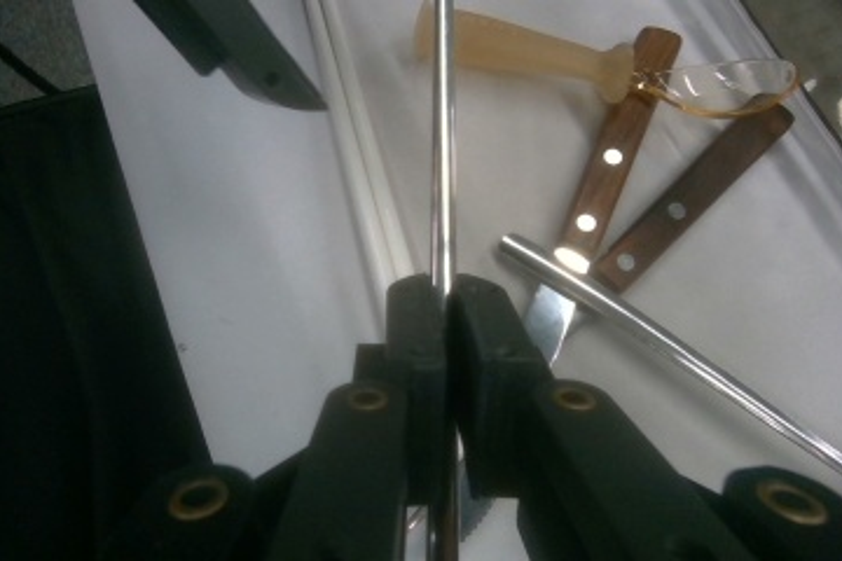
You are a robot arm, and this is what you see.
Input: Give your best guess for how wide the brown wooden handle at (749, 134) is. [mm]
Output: 13
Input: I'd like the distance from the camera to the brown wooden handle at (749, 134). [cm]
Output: 17.9
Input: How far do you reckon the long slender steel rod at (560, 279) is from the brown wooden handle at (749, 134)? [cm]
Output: 9.0
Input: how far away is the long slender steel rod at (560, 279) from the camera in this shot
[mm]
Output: 164
